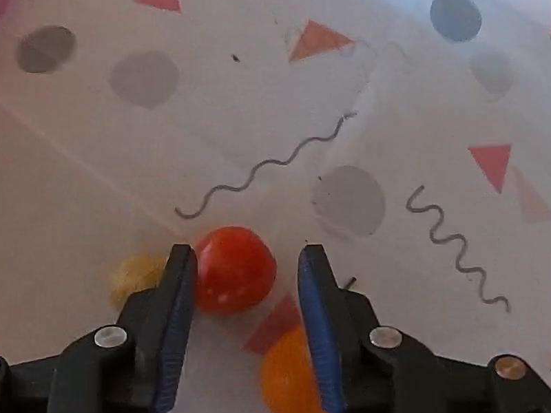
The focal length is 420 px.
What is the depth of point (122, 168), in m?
0.164
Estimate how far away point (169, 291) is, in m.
0.094
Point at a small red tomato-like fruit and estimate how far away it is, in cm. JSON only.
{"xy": [238, 267], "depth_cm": 13.1}
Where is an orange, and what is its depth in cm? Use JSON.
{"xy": [288, 382], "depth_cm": 10.9}
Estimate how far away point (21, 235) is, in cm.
14.8
